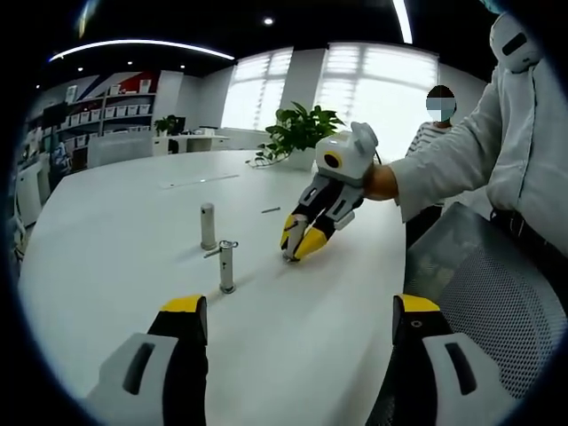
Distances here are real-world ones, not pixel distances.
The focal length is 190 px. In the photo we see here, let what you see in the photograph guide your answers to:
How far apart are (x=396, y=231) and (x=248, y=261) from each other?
39.9cm

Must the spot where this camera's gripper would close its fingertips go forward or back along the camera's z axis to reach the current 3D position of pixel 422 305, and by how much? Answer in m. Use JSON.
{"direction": "back", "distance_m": 0.033}

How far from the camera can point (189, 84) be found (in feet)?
12.492

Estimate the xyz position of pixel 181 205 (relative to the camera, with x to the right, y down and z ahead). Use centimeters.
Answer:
(-25.1, -2.5, 35.4)

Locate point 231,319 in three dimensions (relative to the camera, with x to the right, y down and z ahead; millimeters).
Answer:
(-65, 103, 160)

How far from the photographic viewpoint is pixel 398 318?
84mm

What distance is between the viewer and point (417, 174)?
257 millimetres

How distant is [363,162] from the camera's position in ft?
0.755

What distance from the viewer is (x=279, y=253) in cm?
28.2

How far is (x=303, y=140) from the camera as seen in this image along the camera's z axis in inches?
34.01

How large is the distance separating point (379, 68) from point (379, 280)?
2.928 meters

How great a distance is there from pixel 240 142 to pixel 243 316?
394.8cm

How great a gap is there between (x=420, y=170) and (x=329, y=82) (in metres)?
2.888

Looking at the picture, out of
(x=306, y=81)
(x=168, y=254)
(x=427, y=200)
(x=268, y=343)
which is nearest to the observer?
(x=268, y=343)

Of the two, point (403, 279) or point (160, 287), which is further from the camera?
point (403, 279)

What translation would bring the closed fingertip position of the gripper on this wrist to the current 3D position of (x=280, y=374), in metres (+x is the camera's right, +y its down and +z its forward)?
(-0.017, 0.075, 0.002)

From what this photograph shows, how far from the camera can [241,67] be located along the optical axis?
3188 mm

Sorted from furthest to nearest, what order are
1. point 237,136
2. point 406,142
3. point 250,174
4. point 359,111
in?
point 237,136 > point 359,111 > point 406,142 > point 250,174

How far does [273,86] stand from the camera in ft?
9.545

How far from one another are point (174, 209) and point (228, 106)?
14.325 feet

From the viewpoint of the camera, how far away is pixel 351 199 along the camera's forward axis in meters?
0.250

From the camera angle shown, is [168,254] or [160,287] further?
[168,254]

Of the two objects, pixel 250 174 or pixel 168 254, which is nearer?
pixel 168 254

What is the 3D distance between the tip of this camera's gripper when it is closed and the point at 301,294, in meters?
0.105

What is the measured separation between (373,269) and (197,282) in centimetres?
26.3

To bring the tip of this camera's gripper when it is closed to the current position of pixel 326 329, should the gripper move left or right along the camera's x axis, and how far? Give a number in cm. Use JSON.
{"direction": "right", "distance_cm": 2.8}

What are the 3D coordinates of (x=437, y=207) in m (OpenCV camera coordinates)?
(0.798, -0.056, 0.839)
